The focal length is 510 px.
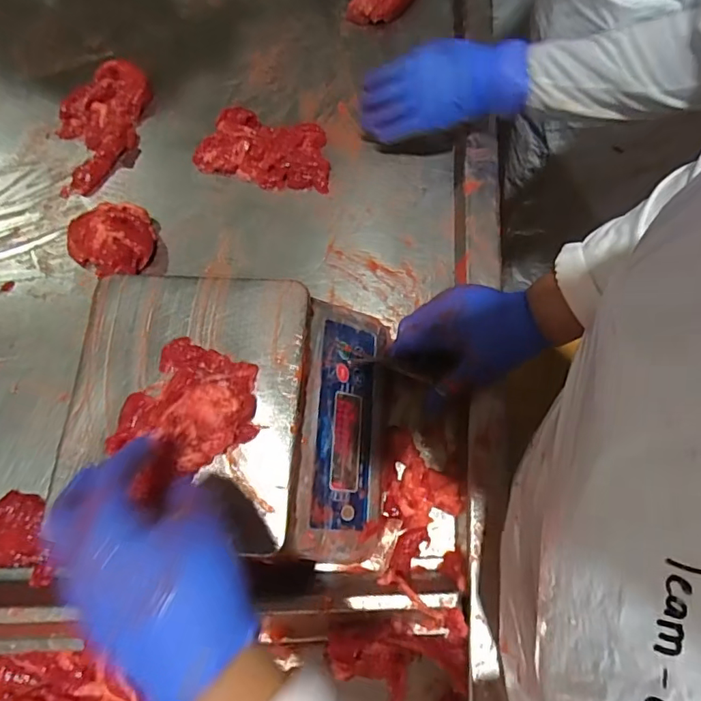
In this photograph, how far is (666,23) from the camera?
17.15 inches

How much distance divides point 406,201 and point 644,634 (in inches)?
20.22

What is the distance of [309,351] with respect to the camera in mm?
452

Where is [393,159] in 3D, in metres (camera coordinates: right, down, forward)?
(0.053, -0.233, 0.624)

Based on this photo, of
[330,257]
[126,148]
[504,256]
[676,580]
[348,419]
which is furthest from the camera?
[504,256]

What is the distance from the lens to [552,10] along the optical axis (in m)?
0.57

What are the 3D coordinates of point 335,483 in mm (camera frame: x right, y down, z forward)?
(-13, 114, 440)

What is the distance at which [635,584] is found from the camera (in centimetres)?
18.9

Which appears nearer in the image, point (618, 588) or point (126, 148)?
point (618, 588)

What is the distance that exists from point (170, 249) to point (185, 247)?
0.064 ft

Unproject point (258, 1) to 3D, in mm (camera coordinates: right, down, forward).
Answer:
(-129, -493, 719)

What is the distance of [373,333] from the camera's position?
1.650 feet

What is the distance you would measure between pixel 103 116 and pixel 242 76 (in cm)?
18.9

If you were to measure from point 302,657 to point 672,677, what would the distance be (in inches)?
14.43

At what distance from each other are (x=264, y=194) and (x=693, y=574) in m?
0.57

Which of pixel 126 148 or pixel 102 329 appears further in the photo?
pixel 126 148

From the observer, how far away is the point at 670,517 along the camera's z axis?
0.18 meters

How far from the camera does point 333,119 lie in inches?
25.54

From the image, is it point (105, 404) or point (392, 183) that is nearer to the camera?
point (105, 404)

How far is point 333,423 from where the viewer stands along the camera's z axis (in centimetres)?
45.1

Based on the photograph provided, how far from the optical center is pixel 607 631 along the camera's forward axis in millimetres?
195

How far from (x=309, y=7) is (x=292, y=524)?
0.71m

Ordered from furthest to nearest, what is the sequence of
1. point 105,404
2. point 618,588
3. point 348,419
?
point 348,419
point 105,404
point 618,588
